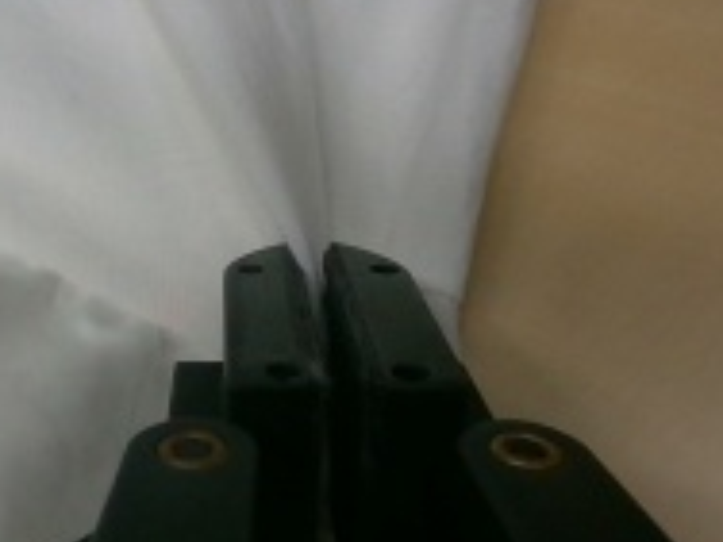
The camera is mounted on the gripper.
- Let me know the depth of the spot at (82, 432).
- Close to 10.8 cm.
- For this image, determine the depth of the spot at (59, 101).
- 13.9 cm.
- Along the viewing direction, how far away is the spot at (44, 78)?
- The spot at (44, 78) sits about 14.2 cm away.
